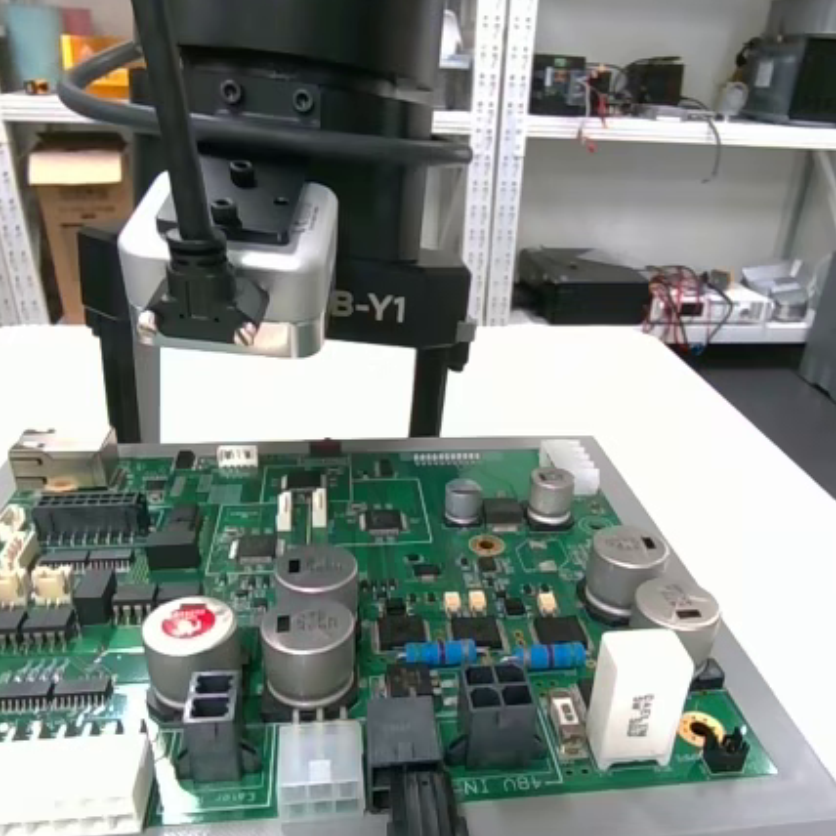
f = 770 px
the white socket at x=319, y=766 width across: 14 millimetres
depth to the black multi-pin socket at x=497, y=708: 134 millimetres
